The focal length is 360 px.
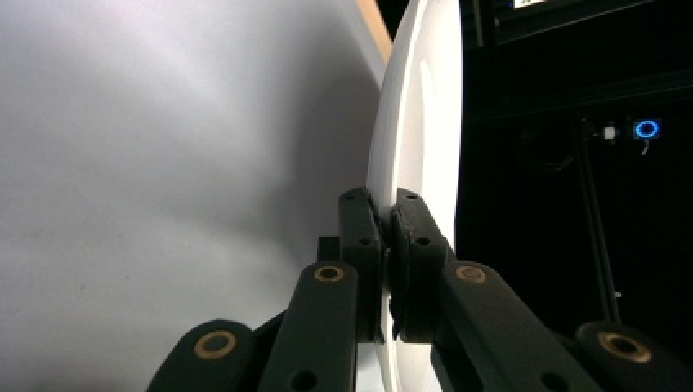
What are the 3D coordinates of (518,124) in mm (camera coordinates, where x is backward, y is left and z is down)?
(-1278, -622, -258)

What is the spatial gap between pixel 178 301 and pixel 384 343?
0.055m

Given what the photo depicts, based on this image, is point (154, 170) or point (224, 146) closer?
point (154, 170)

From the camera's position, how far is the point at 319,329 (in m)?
0.056

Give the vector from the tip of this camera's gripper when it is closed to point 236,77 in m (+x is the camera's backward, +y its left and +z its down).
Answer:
(-0.005, 0.047, -0.047)

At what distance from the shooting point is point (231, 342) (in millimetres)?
56

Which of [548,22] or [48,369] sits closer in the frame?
[48,369]

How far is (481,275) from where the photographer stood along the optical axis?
0.072 m

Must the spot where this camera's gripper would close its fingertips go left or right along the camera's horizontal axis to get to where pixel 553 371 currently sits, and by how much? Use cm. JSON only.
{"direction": "right", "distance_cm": 1.9}

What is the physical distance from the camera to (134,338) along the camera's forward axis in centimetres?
8.2

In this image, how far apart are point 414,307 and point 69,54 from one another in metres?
0.092

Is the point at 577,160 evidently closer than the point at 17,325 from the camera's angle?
No

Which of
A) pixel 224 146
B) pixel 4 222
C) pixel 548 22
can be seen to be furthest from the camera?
pixel 548 22

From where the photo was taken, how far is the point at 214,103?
109 mm

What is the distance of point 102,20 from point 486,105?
1.327 metres

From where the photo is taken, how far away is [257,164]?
126mm

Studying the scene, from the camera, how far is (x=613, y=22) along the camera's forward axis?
112.8cm

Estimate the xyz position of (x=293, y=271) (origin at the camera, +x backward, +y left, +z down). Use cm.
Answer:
(-13.7, 2.1, 2.9)

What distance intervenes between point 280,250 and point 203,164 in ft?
0.153

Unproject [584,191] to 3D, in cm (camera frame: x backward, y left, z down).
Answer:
(-112.2, -75.6, -1.4)

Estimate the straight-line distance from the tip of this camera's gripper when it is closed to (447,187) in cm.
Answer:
15.4

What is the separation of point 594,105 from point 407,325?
4.475 feet

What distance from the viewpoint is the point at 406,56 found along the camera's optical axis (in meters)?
0.136

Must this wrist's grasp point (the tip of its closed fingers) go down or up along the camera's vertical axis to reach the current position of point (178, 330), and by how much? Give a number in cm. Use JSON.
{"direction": "down", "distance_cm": 2.8}

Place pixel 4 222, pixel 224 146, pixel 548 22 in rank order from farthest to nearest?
pixel 548 22, pixel 224 146, pixel 4 222

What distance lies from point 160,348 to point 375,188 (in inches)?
3.01

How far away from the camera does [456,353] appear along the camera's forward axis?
0.229 ft
